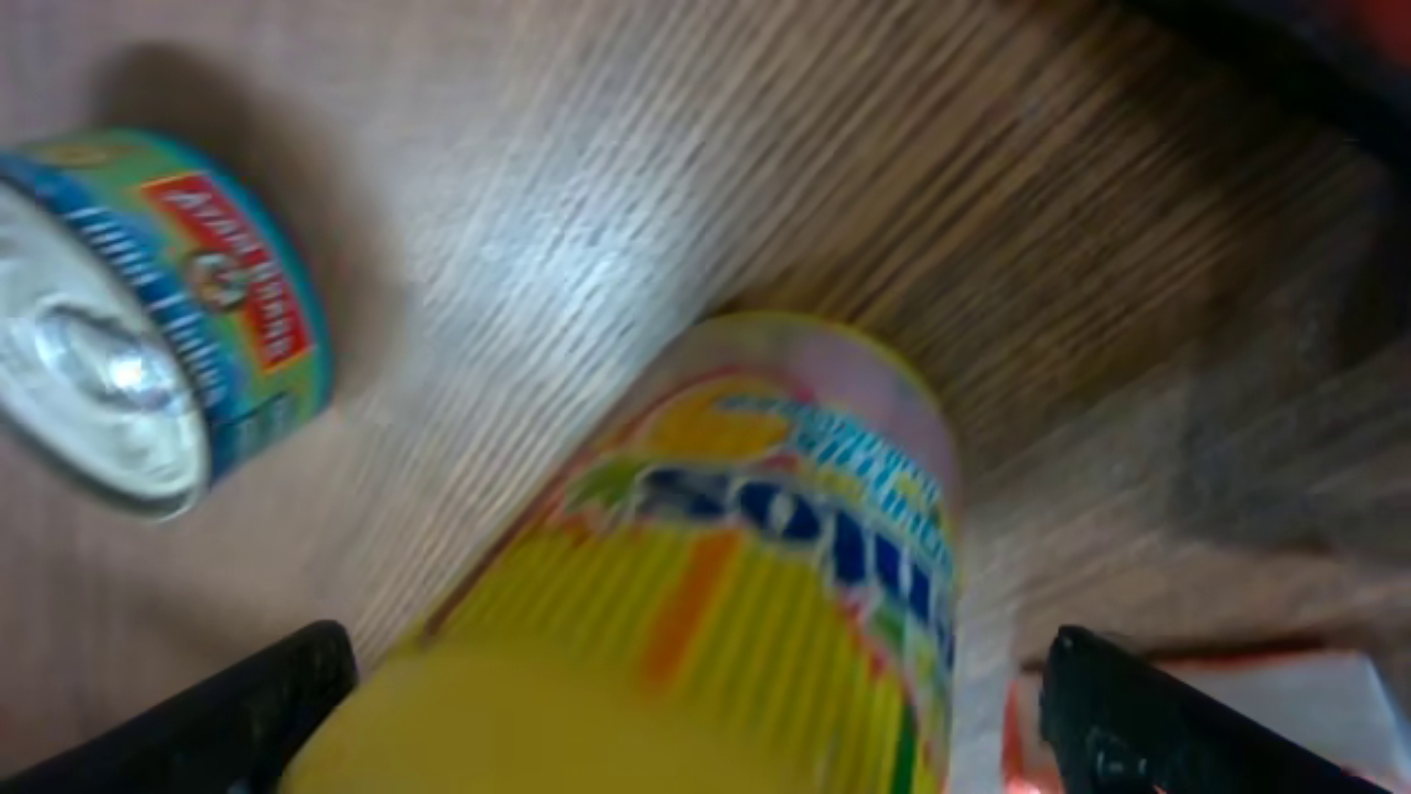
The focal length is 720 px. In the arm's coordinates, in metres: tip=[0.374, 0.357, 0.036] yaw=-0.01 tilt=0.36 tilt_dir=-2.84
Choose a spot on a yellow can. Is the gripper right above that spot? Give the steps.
Yellow can: at (750, 596)
Spot straight below the gripper: (781, 472)
Gap right in the picture ≈ 0.011 m, ignoring height (the point only appears left of the landing spot because of the viewpoint)
Gap up in the picture ≈ 0.031 m, ignoring height (the point only appears below the landing spot because of the viewpoint)
Picture right, in the arm's axes = (cos(yaw), sin(yaw)) = (cos(-0.01), sin(-0.01)) = (1.000, -0.010)
Picture up, in the arm's axes = (-sin(yaw), cos(yaw)) = (0.010, 1.000)
Move = gap right * picture right + gap up * picture up = 0.011 * (1.000, -0.010) + 0.031 * (0.010, 1.000) = (0.011, 0.031) m
Target = tip + move = (0.374, 0.357) + (0.011, 0.031) = (0.385, 0.388) m
Length of the move = sqrt(0.011^2 + 0.031^2) = 0.033 m
Lined up (within 0.02 m)? 0.033 >= 0.02, so no
